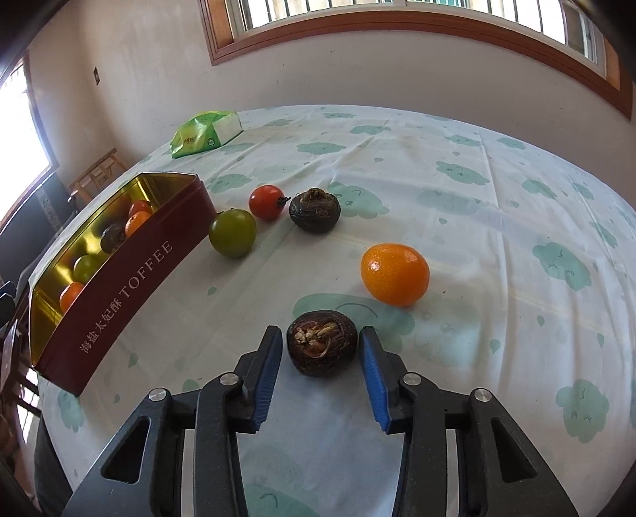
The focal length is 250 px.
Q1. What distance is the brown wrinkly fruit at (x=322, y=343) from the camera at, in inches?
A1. 4.4 in

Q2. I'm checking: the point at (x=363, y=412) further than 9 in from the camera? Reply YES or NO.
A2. NO

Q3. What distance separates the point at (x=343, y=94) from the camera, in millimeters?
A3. 654 mm

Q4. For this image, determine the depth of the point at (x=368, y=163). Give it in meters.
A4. 0.276 m

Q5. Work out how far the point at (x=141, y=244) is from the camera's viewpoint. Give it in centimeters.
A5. 15.6 cm

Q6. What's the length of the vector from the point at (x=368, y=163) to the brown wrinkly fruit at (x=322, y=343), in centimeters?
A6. 23.9 cm

